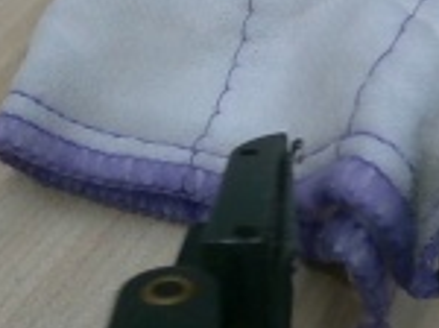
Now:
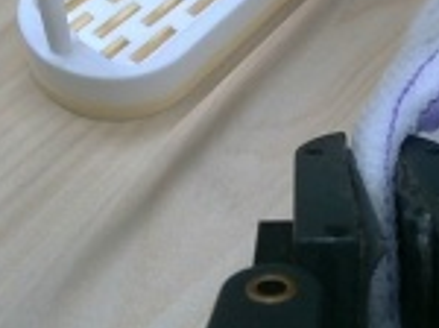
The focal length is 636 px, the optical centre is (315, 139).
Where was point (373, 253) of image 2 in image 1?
on the gripper
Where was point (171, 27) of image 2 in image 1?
out of view
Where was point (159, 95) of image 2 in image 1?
out of view
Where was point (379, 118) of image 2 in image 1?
moved
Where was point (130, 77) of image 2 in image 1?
out of view
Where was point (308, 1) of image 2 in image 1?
out of view
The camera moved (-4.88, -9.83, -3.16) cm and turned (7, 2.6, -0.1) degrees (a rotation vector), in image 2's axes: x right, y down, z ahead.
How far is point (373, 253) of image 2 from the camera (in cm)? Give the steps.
Same point in image 1: it moves with the camera, so can't triangulate
Depth ≈ 8.8 cm
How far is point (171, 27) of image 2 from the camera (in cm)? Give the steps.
Same point in image 1: out of view, so can't triangulate
Depth ≈ 24.0 cm
